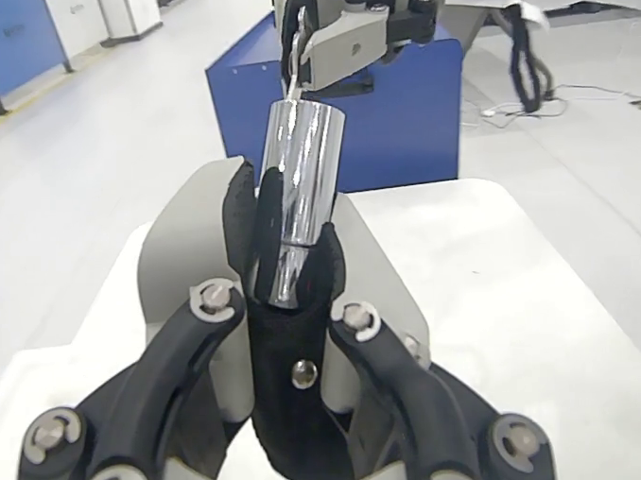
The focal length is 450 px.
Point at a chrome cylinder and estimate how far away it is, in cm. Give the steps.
Pixel: (299, 197)
Opposite edges: (282, 306), (309, 100)
Size in pixels = √((309 − 282)² + (306 − 100)²) = 208 px
True size ≈ 5.5 cm
Depth = focal length × true size ÷ size in pixels = 450 × 5.5 ÷ 208 = 11.9 cm
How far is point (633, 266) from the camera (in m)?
1.35
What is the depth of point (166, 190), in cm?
225.6
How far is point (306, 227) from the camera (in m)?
0.11
